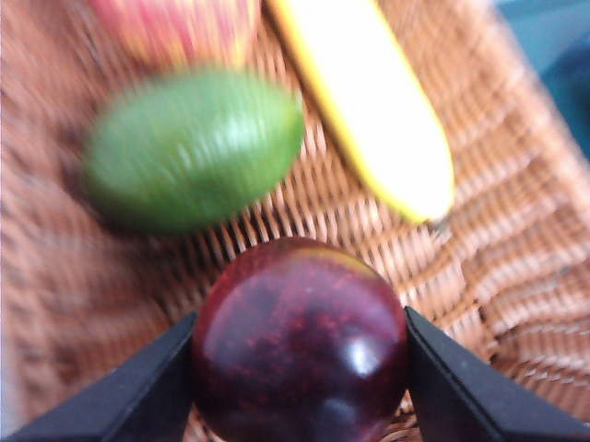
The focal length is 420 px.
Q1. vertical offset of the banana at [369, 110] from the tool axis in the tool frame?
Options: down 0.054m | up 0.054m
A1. up 0.054m

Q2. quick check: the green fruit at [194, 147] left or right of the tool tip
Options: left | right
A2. left

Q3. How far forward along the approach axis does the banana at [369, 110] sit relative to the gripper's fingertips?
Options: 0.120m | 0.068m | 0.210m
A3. 0.068m

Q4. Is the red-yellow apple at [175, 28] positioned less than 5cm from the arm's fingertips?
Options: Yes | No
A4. No

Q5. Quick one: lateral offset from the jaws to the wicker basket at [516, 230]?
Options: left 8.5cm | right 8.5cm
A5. right 8.5cm

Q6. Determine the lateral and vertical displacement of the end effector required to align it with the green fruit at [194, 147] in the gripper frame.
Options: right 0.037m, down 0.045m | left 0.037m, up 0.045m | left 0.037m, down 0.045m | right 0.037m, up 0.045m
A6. left 0.037m, up 0.045m

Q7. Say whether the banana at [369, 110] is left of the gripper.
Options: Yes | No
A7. No

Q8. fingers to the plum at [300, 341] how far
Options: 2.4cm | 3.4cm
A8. 3.4cm

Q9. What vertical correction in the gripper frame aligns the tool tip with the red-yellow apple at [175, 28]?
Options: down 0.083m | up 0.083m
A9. up 0.083m

